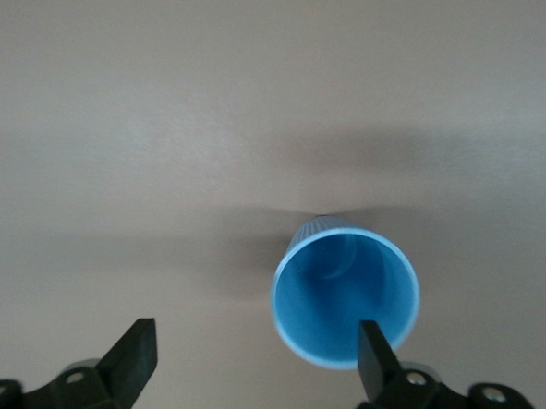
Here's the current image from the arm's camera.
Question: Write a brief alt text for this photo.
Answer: Blue cup between black gripper fingers

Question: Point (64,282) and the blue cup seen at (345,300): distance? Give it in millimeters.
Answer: 237

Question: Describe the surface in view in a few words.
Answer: A plain, smooth, light greyish-beige surface

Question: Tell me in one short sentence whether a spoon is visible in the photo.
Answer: No, there is no spoon in view.

